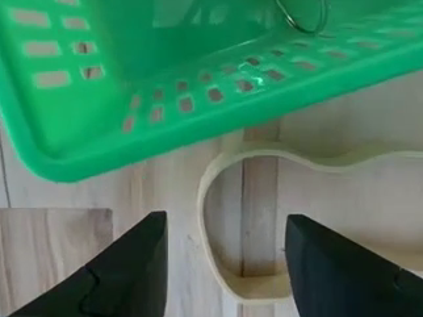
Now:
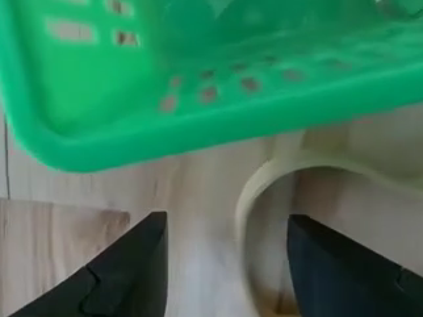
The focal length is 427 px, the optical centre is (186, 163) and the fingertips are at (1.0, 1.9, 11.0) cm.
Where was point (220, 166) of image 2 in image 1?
[180, 161]
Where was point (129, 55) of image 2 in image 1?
[96, 85]
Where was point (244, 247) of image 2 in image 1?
[205, 224]
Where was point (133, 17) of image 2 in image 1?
[96, 52]
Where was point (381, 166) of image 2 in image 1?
[308, 150]
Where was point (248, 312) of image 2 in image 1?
[217, 278]
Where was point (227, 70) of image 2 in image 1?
[173, 89]
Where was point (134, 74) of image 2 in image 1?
[102, 99]
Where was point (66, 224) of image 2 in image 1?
[60, 224]
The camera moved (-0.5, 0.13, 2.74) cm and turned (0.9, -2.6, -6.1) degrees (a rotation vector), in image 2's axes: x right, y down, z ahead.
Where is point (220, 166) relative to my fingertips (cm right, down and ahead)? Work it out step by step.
Same point in image 1: (180, 161)
Lens distortion: small
With the camera's turn undone = (180, 161) rotated by (-0.9, 2.6, 6.1) degrees = (199, 168)
Disparity in x = 199 - 220 = -21 px
Pixels from centre = 199 - 186 = 13 px
Depth = (focal length · move right - pixels from centre · move ahead) / disparity = (427 · (-0.5) - 13 · 2.74) / (-21) = (-213.5 - 35.62) / (-21) = -249.12 / (-21) = 11.9 cm
Right of the camera = (x - centre x) · depth / focal length = (220 - 186) · 11.9 / 427 = 0.9 cm
Down from the camera = (y - centre y) · depth / focal length = (166 - 163) · 11.9 / 427 = 0.1 cm
Offset = (right, down, depth) - fingertips = (0.9, 0.1, 11.9) - (1.0, 1.9, 11.0) = (-0.1, -1.8, 0.9) cm
Between the fingers? no
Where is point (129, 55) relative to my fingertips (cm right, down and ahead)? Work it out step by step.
Same point in image 1: (96, 85)
Lens distortion: small
With the camera's turn undone = (96, 85) rotated by (-0.9, 2.6, 6.1) degrees = (125, 85)
Disparity in y = 85 - 55 = 30 px
Pixels from centre = 85 - 163 = -78 px
Depth = (focal length · move down - pixels from centre · move ahead) / disparity = (427 · 0.13 - (-78) · 2.74) / 30 = (55.51 - (-213.72)) / 30 = 269.23 / 30 = 9.0 cm
Right of the camera = (x - centre x) · depth / focal length = (129 - 186) · 9.0 / 427 = -1.2 cm
Down from the camera = (y - centre y) · depth / focal length = (55 - 163) · 9.0 / 427 = -2.3 cm
Offset = (right, down, depth) - fingertips = (-1.2, -2.3, 9.0) - (1.0, 1.9, 11.0) = (-2.2, -4.2, -2.0) cm
Between the fingers? no
